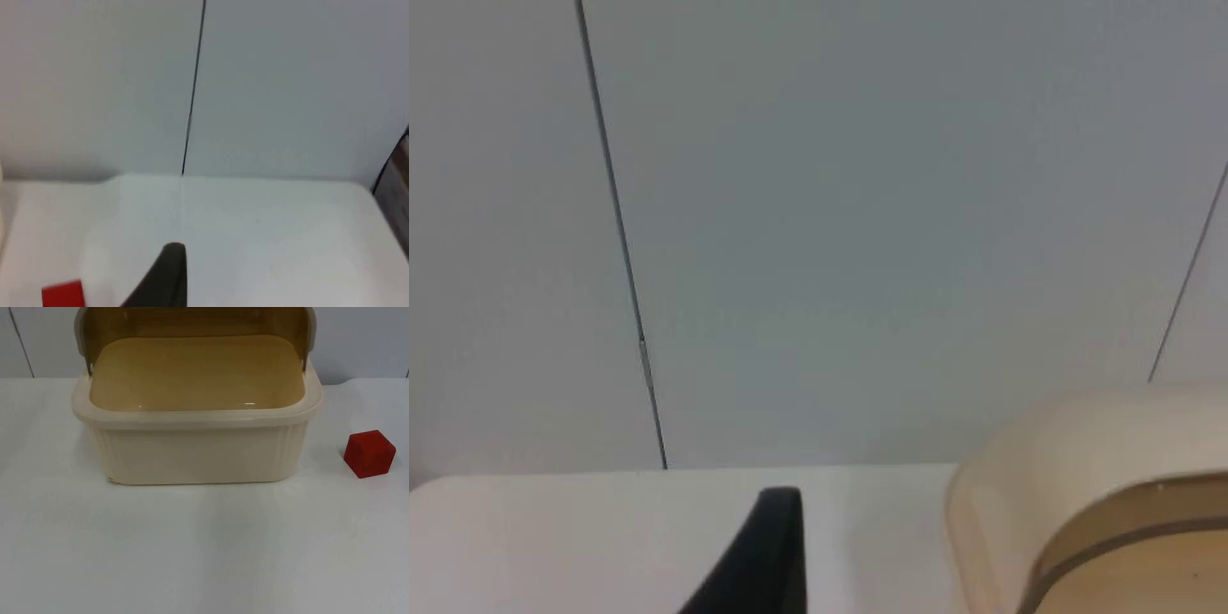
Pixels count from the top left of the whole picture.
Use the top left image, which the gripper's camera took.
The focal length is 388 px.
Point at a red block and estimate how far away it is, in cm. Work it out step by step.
Position in the image: (62, 295)
Edge pixels: (41, 293), (83, 293)
Size in pixels = 83 − 41 = 42 px
Real size ≈ 5.0 cm
Depth = focal length × real size / size in pixels = 388 × 5.0 / 42 = 46.2 cm
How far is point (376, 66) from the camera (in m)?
0.603
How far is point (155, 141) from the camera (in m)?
0.678
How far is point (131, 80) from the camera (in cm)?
58.2
